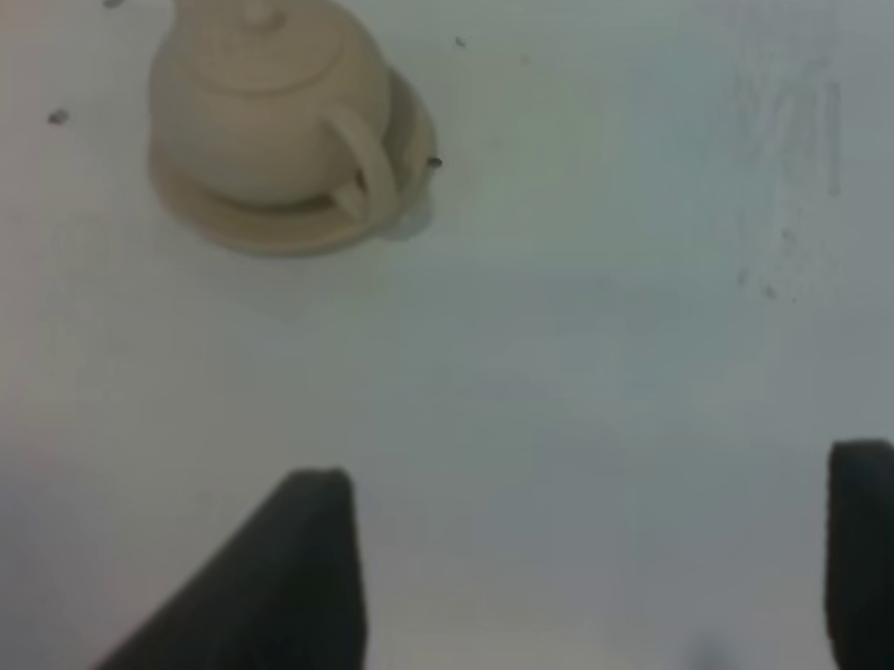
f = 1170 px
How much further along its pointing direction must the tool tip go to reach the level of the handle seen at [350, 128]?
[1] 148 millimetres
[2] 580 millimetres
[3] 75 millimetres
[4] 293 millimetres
4
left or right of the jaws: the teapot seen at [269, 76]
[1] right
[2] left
2
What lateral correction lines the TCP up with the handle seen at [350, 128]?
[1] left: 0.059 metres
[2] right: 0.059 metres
1
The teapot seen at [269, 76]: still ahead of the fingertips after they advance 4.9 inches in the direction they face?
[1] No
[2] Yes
2
